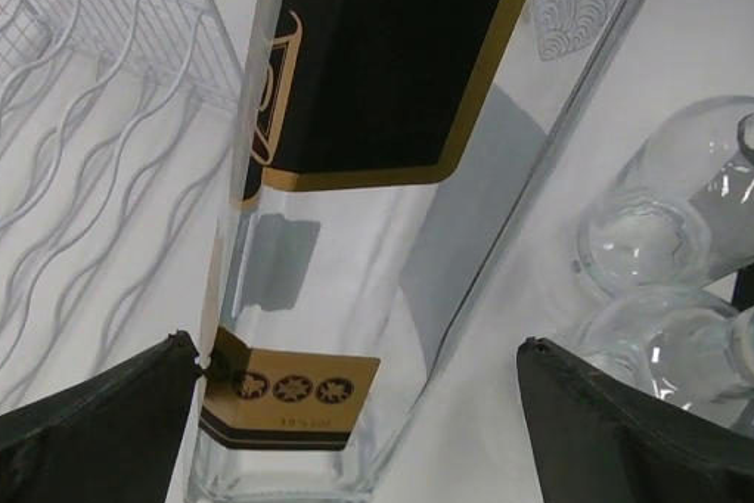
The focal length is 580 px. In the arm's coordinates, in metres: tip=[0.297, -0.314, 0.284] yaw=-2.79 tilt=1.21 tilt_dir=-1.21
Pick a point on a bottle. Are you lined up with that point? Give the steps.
Bottle: pixel (722, 186)
Spot straight below the gripper: (358, 355)
Offset right in the picture ≈ 0.172 m
Offset up in the picture ≈ 0.106 m
Picture right, in the arm's axes = (cos(yaw), sin(yaw)) = (cos(-2.79), sin(-2.79)) = (-0.939, -0.344)
Picture up, in the arm's axes = (-sin(yaw), cos(yaw)) = (0.344, -0.939)
Move = offset right · picture right + offset up · picture up = 0.172 · (-0.939, -0.344) + 0.106 · (0.344, -0.939) = (-0.125, -0.159) m
New position = tip + move = (0.297, -0.314) + (-0.125, -0.159) = (0.172, -0.473) m
Length of the move = √((-0.125)² + (-0.159)²) = 0.202 m
Lined up (within 0.02 m)? 0.202 ≥ 0.02, so no
